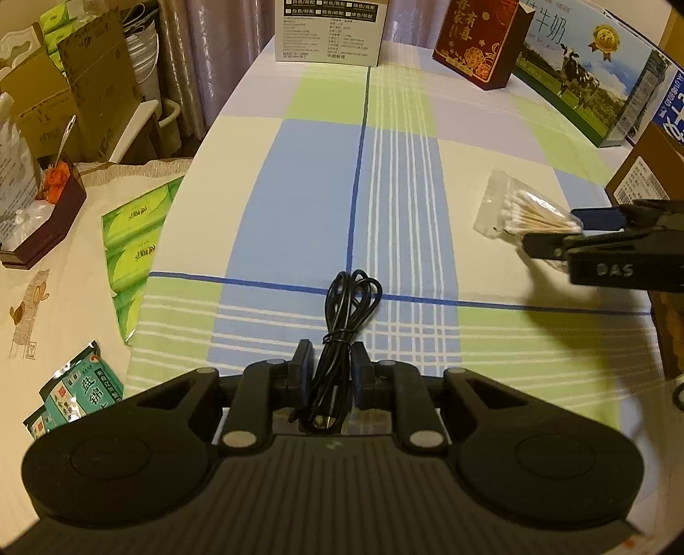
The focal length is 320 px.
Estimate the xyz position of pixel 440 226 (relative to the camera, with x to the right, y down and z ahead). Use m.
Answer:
(0.077, -0.033, 0.223)

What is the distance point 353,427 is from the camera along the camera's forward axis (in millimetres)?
147

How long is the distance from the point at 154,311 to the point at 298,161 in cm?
15.6

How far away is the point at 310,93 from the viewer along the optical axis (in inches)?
11.89

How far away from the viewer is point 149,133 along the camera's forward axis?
0.924m

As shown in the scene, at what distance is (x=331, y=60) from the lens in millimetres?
343

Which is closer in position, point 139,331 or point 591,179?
point 139,331

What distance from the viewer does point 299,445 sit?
0.192ft

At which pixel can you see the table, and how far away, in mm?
(397, 179), 243 mm

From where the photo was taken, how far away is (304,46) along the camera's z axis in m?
0.324

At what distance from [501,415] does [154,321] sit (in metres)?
0.184

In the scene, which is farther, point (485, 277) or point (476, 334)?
point (485, 277)

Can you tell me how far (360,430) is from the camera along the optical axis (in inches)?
5.77

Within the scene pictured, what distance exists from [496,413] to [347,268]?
0.471 feet

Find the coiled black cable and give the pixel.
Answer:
(346, 316)

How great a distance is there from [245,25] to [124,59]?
524 mm

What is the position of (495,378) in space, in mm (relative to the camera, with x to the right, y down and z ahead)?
(98, 64, 169)

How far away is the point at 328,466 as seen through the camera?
5.3 cm

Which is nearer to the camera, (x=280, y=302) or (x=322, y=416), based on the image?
(x=322, y=416)
